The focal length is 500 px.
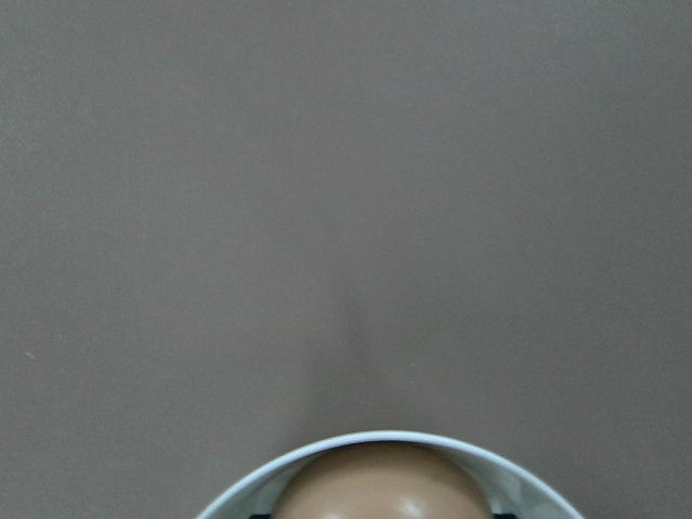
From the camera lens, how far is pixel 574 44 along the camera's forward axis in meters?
0.18

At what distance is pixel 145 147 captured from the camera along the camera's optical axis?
0.17m

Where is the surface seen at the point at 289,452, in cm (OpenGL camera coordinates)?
(-1.8, -6.1, -16.1)

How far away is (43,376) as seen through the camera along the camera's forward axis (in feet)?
0.54

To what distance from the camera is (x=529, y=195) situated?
0.17m

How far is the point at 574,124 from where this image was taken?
17.5cm

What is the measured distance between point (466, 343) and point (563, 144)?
7.7 centimetres

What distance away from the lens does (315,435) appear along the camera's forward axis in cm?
16.3

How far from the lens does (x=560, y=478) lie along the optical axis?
163 mm

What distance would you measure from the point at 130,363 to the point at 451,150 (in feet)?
0.42

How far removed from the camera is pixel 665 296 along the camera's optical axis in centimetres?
16.9

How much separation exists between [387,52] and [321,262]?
7.8cm

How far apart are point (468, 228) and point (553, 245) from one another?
1.15 inches

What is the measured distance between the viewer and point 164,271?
168mm

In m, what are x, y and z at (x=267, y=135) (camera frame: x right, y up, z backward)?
(-0.027, 0.044, -0.174)

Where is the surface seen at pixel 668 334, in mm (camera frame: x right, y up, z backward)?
(108, -24, -168)

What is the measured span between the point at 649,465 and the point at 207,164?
0.18m

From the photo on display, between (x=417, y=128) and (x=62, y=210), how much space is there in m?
0.12
